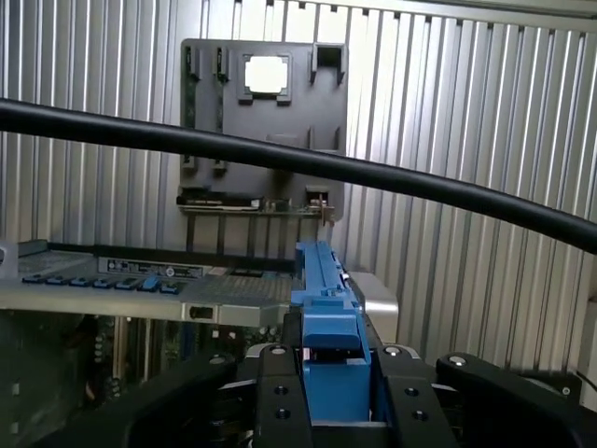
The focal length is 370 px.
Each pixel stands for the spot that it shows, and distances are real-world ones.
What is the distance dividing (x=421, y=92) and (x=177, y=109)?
0.306 metres

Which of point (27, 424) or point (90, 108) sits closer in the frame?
point (27, 424)

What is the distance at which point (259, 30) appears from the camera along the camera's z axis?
1.465ft

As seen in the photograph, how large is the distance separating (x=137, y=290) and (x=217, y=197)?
12.4cm

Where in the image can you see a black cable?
(308, 163)

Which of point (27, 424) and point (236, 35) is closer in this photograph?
point (27, 424)

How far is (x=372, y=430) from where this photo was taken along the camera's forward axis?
0.270 ft

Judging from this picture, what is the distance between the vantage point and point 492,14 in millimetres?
456

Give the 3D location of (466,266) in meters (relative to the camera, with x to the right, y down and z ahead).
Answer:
(0.220, 0.050, 0.478)

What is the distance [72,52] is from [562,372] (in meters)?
0.757

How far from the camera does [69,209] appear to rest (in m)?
0.458

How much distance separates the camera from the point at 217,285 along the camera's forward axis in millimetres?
374

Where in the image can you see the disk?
(328, 309)

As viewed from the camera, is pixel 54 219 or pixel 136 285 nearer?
pixel 136 285

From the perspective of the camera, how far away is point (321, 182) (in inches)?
18.00

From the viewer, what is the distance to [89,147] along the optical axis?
45.2cm

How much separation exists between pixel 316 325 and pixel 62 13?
522mm

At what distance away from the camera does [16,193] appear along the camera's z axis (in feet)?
1.489

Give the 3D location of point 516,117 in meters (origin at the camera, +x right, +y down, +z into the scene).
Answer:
(0.280, -0.142, 0.466)
